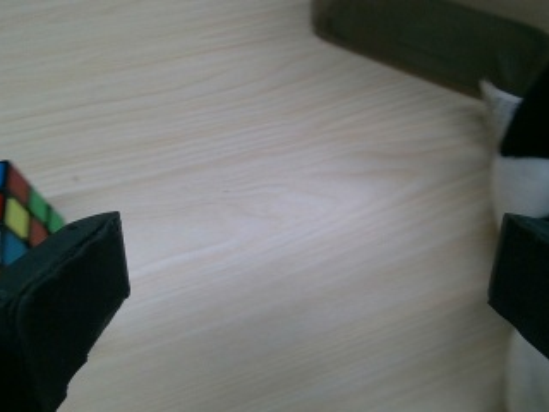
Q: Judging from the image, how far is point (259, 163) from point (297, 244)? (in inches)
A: Around 2.5 inches.
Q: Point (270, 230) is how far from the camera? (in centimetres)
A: Around 22.0 centimetres.
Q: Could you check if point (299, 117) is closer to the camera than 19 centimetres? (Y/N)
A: N.
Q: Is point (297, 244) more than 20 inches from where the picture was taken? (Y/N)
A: N.
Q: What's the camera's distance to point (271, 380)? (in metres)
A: Around 0.177 metres.
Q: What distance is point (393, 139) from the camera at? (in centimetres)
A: Around 25.9 centimetres.
